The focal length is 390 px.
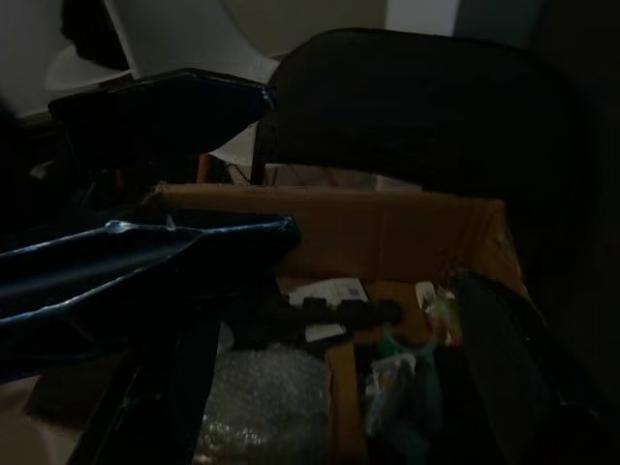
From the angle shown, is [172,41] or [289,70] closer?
[289,70]

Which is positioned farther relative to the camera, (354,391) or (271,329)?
(271,329)

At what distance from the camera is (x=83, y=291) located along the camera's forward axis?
0.065m

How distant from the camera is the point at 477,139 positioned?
425 mm

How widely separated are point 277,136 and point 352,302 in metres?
0.231

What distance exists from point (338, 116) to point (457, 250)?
0.213 meters

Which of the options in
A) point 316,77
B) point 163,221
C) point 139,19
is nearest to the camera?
point 163,221

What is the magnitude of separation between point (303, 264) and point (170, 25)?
0.704 metres

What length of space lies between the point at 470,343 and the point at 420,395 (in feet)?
0.983

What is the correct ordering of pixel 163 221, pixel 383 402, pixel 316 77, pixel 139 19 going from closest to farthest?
pixel 163 221 → pixel 383 402 → pixel 316 77 → pixel 139 19

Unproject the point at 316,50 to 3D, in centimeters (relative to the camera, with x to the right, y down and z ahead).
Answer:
(0.6, -20.1, 45.6)

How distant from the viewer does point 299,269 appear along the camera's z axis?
0.530 m

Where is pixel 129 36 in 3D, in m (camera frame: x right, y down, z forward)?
(-0.386, -0.398, 0.834)

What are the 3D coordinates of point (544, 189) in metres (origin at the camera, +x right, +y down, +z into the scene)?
(0.249, -0.037, 0.418)

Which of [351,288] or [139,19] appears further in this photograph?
[139,19]

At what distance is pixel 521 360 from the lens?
7.2 cm

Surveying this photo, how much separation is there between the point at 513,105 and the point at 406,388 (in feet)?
0.991

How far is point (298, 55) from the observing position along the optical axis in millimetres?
466

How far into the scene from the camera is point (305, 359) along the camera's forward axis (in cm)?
43.2

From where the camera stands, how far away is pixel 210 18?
0.968m

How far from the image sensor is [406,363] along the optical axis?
1.207 ft

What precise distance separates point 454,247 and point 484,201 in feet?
0.225

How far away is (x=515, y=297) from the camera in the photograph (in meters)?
0.085
